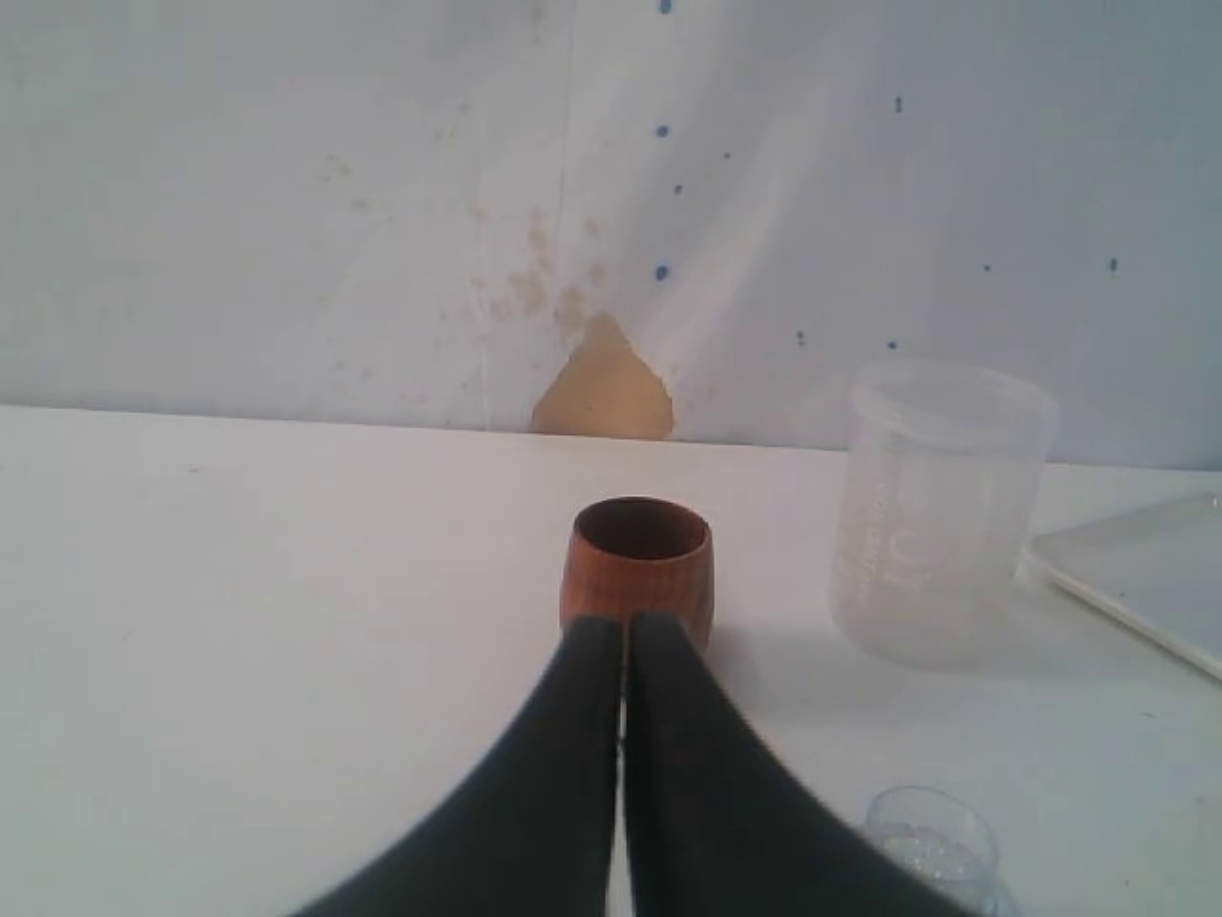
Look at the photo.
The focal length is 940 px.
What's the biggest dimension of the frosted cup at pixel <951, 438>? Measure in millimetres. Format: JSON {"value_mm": 166}
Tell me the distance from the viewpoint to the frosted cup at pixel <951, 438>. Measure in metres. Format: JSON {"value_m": 0.442}
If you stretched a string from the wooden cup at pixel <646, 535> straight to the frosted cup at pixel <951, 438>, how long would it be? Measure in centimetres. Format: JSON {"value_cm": 15.4}
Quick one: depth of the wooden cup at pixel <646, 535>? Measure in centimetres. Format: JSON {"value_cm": 47.5}
